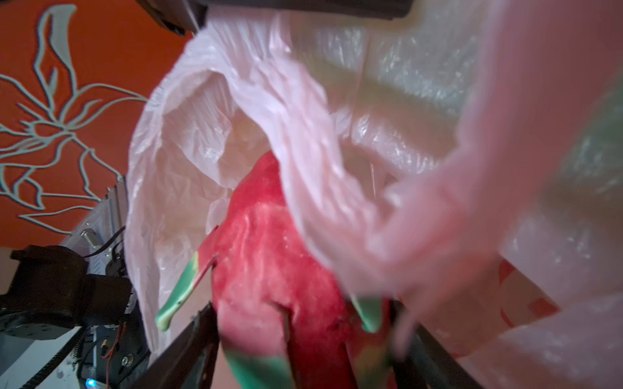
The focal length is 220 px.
| additional distance point (99,144) beyond point (86,293) | 18.8 centimeters |
| the red dragon fruit at (269,269) distance from viewpoint | 7.4 centimeters |
| sensor-to-point (82,158) distance | 46.8 centimeters |
| point (270,313) range from camera | 7.0 centimeters |
| point (275,217) camera depth | 7.7 centimeters |
| 3D distance between point (82,158) and point (270,313) | 61.9 centimeters |
| point (239,221) depth (from camera) | 7.9 centimeters |
| point (93,38) depth | 38.9 centimeters |
